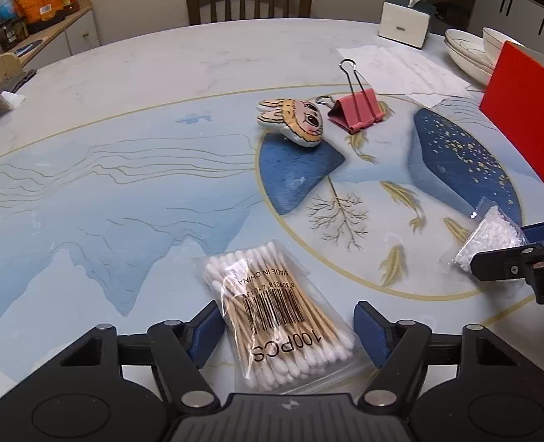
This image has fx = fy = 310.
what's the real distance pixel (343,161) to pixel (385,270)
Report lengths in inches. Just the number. 4.0
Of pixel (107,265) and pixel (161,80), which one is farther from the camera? pixel (161,80)
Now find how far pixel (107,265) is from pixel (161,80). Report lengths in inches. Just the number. 10.5
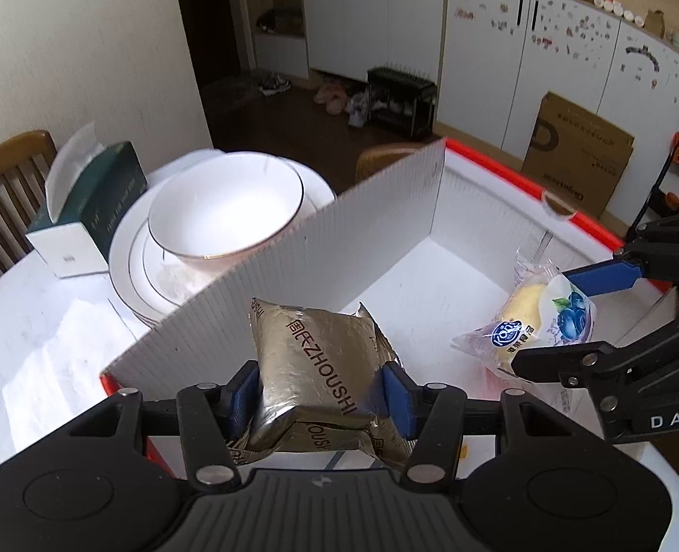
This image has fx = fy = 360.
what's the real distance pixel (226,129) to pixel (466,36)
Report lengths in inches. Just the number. 59.5
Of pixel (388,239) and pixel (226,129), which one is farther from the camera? pixel (226,129)
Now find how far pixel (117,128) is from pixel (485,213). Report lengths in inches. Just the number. 42.6
